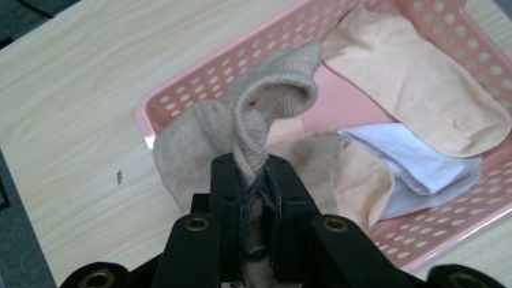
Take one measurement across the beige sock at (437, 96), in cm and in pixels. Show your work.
True size ≈ 18.0 cm
Endpoints: (341, 22), (496, 143)
Size in the image = √((496 − 341)² + (143 − 22)²) = 197 px
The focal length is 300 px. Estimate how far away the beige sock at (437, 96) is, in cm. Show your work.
Distance from the camera = focal length × true size ÷ size in the image = 300 × 18.0 ÷ 197 = 27.4 cm
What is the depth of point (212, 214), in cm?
8.1
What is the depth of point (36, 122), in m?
0.342
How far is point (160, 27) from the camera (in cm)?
34.1
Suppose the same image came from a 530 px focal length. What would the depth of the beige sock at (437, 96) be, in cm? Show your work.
Distance from the camera = focal length × true size ÷ size in the image = 530 × 18.0 ÷ 197 = 48.4 cm
